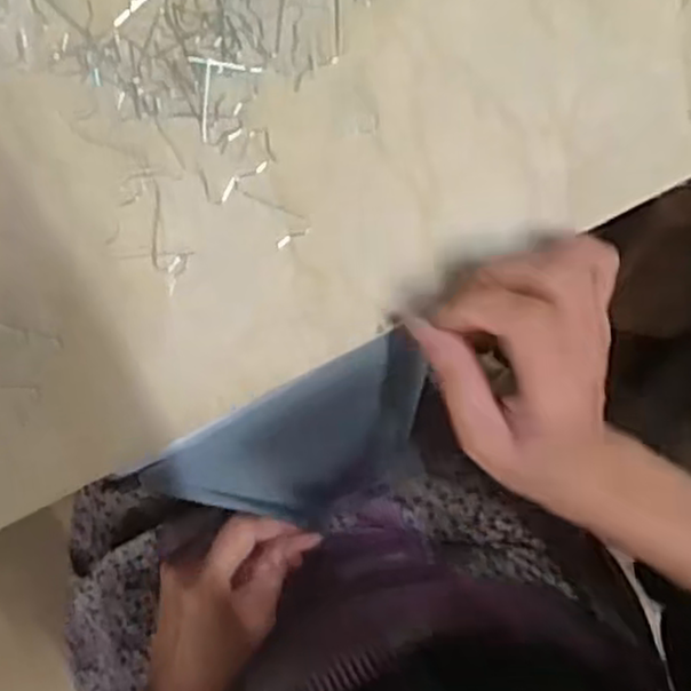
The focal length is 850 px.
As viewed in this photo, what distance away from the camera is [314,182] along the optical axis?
13.87 inches

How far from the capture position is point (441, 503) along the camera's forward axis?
0.52 meters

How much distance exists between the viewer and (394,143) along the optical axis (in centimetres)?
35.5

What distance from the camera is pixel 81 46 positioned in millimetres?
340

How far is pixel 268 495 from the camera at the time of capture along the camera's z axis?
1.424 feet

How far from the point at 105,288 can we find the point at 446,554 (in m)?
0.28

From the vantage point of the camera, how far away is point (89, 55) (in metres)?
0.34

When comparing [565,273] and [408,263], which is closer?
[565,273]

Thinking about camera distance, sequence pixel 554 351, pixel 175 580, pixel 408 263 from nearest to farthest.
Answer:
pixel 554 351
pixel 408 263
pixel 175 580

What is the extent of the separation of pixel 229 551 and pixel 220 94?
0.22 meters

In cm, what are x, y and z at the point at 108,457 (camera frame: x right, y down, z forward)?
(-9.9, 4.6, 34.7)

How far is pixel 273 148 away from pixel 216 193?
0.098ft

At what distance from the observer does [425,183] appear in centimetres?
35.6

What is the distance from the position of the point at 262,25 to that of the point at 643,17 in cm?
15.5

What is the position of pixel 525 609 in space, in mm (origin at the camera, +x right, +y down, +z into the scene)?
(96, 141, 456)

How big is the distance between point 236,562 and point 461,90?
0.24 metres

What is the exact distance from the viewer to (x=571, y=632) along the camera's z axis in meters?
0.46

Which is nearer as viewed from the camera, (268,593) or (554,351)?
(554,351)

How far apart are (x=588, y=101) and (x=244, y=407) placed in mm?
190

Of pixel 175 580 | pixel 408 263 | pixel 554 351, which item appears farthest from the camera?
pixel 175 580

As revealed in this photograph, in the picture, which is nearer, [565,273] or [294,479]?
[565,273]

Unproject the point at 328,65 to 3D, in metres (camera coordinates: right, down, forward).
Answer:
(-0.007, -0.113, 0.351)

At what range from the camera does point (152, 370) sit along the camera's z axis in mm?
346
